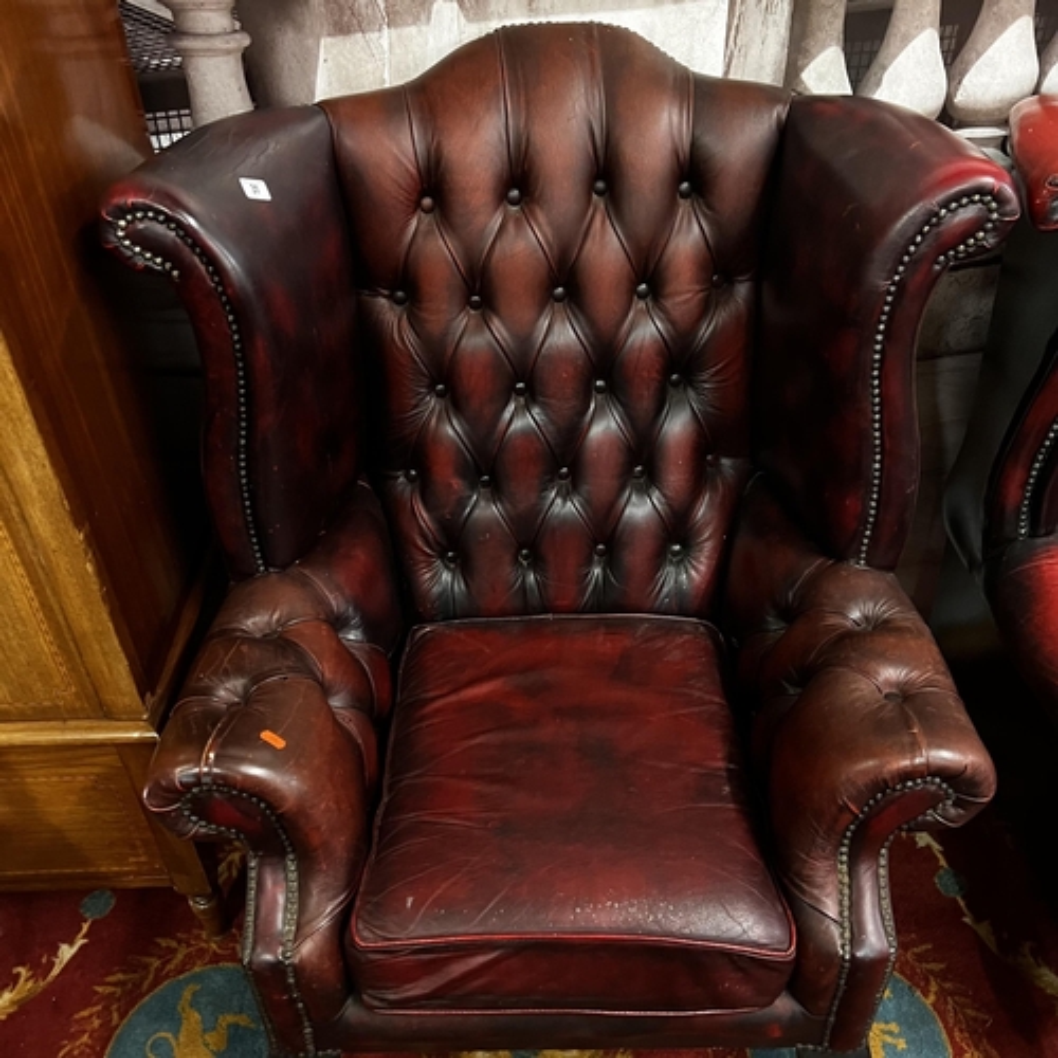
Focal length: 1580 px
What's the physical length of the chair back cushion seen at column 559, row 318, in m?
0.71

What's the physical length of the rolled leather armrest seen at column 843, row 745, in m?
0.60

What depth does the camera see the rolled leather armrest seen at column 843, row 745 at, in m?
1.60

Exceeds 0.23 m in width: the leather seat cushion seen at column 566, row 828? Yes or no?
Yes

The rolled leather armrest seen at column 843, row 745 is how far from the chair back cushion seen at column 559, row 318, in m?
0.64

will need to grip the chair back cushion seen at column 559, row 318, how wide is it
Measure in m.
0.47

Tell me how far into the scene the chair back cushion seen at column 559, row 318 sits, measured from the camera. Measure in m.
1.92

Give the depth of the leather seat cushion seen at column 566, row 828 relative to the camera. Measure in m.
1.70

